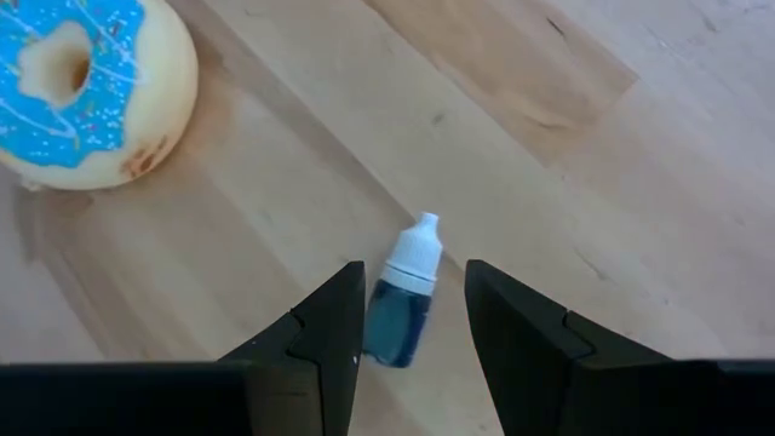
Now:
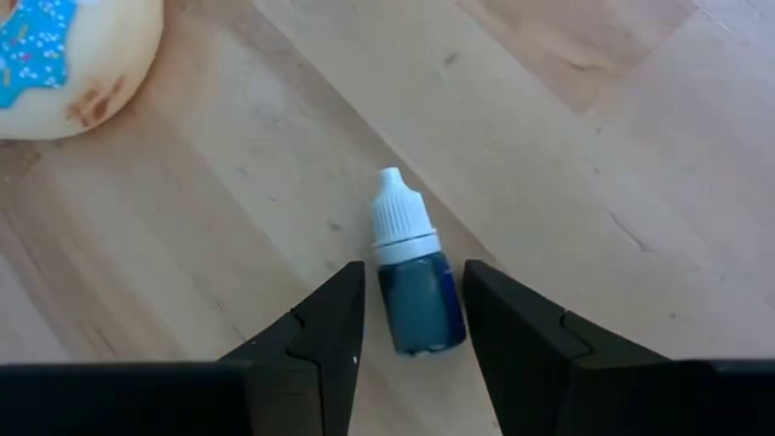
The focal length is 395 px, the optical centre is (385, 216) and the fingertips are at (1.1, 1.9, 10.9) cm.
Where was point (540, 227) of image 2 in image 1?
[516, 259]
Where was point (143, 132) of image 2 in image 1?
[180, 180]
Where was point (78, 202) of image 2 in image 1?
[123, 240]
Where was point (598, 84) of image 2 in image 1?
[562, 141]
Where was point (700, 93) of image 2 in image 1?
[644, 148]
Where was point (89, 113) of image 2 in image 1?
[137, 167]
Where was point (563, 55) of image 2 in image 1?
[532, 116]
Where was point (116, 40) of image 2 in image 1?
[162, 109]
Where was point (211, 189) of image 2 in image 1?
[238, 228]
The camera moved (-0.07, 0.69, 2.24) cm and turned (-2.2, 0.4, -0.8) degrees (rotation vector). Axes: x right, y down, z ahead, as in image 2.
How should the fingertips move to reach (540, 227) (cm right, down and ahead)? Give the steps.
In image 1: (516, 259)
Lens distortion: small
Corrected for the turn = (516, 259) rotated by (2.2, -0.4, 0.8) degrees = (512, 245)
Parallax in x = 512 - 540 = -28 px
Pixels from centre = 512 - 385 = 127 px
Depth = (focal length * move right - pixels from centre * move ahead) / parallax = (395 * (-0.07) - 127 * 2.24) / (-28) = (-27.65 - 284.48) / (-28) = -312.13 / (-28) = 11.1 cm
Right of the camera = (x - centre x) * depth / focal length = (540 - 385) * 11.1 / 395 = 4.4 cm
Down from the camera = (y - centre y) * depth / focal length = (227 - 216) * 11.1 / 395 = 0.3 cm
Offset = (right, down, depth) - fingertips = (4.4, 0.3, 11.1) - (1.1, 1.9, 10.9) = (3.3, -1.6, 0.2) cm
Is that point where the fingertips would close? maybe
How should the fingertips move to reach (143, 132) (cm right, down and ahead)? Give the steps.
In image 1: (180, 180)
Lens distortion: small
Corrected for the turn = (180, 180) rotated by (2.2, -0.4, 0.8) degrees = (176, 162)
Parallax in x = 176 - 143 = 33 px
Pixels from centre = 176 - 385 = -209 px
Depth = (focal length * move right - pixels from centre * move ahead) / parallax = (395 * (-0.07) - (-209) * 2.24) / 33 = (-27.65 - (-468.16)) / 33 = 440.51 / 33 = 13.3 cm
Right of the camera = (x - centre x) * depth / focal length = (143 - 385) * 13.3 / 395 = -8.1 cm
Down from the camera = (y - centre y) * depth / focal length = (132 - 216) * 13.3 / 395 = -2.8 cm
Offset = (right, down, depth) - fingertips = (-8.1, -2.8, 13.3) - (1.1, 1.9, 10.9) = (-9.2, -4.7, 2.4) cm
Is that point where the fingertips would close? no
